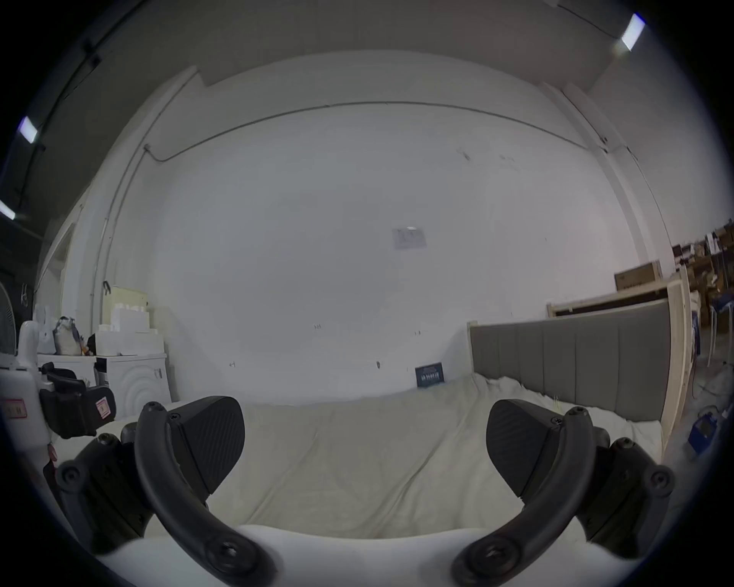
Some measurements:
Depth estimate for the spot at pixel <399, 154>, please. (in feet) Number only. Answer: 5.2
The spot at pixel <461, 318> — depth? (in feet) Number only. Answer: 4.4
If you measured straight from the spot at pixel <399, 154> to the spot at pixel <510, 248> with a ruler, what would you get? (in feet) Number only. Answer: 3.9
